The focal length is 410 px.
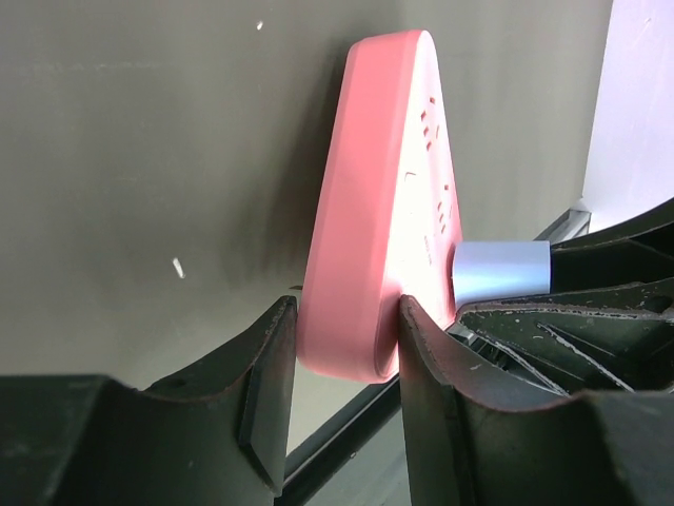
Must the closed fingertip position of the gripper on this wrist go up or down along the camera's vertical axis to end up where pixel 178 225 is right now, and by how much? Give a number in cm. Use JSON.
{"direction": "up", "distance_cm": 2.9}

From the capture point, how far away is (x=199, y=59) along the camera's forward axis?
13.0 cm

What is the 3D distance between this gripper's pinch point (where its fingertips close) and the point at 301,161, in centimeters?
6.5

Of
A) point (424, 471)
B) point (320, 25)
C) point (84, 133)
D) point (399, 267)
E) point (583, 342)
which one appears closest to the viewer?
point (424, 471)

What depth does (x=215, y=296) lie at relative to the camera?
0.511 feet

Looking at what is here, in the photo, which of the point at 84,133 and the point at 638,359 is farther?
the point at 638,359

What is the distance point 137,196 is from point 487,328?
0.16 m

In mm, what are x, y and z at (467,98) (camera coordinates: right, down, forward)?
(80, -100, 263)

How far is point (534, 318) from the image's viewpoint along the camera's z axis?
18.6 centimetres

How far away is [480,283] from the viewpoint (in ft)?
0.62

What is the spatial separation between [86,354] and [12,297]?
2.8 cm

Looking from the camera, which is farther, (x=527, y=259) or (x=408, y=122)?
(x=527, y=259)

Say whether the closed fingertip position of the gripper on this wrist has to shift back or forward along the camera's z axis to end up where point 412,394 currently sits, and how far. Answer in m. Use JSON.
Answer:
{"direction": "back", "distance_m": 0.050}

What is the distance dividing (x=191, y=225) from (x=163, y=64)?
5.1 cm

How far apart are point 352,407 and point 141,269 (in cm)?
17.2

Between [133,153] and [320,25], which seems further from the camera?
[320,25]

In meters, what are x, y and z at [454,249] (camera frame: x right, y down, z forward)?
(0.056, -0.002, 0.207)

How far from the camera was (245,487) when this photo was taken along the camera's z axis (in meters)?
0.07

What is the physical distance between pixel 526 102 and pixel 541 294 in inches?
8.58

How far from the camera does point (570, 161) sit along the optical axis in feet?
1.58

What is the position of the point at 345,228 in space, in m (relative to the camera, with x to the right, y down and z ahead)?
(0.001, -0.009, 0.138)

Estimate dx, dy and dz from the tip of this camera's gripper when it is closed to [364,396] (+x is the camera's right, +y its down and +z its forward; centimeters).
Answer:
(1.4, 7.5, 12.1)

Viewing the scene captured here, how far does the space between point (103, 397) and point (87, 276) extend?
0.10 metres

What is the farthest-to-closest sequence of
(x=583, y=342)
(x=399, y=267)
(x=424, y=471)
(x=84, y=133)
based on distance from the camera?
(x=583, y=342) → (x=399, y=267) → (x=84, y=133) → (x=424, y=471)

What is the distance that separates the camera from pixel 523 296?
0.19 m

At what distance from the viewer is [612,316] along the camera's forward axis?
0.17 m

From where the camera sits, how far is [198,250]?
146mm
